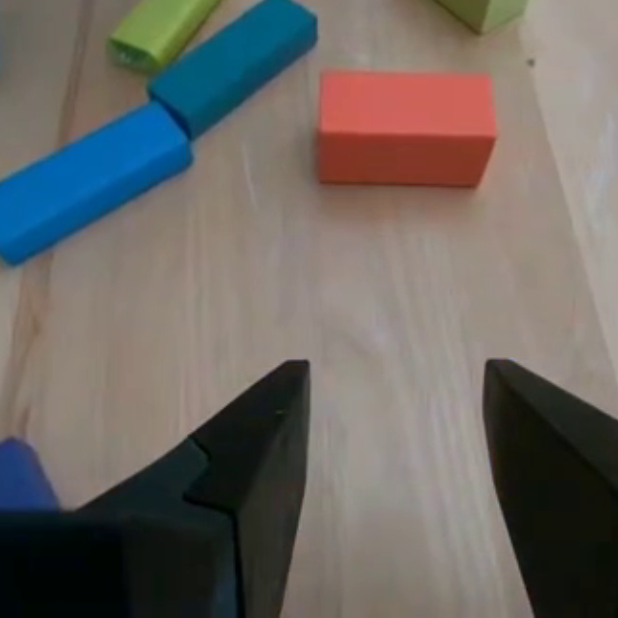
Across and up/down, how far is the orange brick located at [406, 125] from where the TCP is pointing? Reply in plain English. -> Move 0.5 in right and 1.2 in up to align with the orange brick located at [406, 125].
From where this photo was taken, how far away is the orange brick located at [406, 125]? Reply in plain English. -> Depth: 8.3 in.
